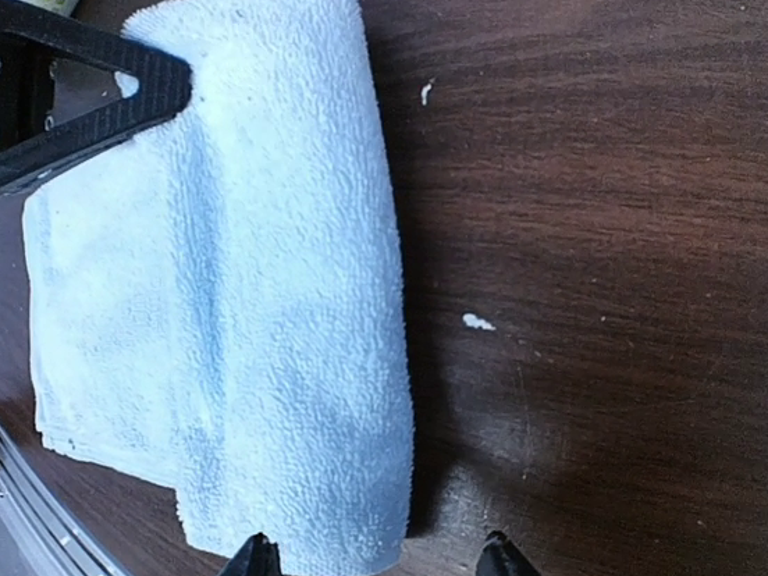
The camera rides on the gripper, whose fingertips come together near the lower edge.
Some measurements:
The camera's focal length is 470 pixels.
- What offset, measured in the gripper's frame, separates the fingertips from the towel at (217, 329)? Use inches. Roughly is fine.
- left 2 in, up 1 in, forward 2 in
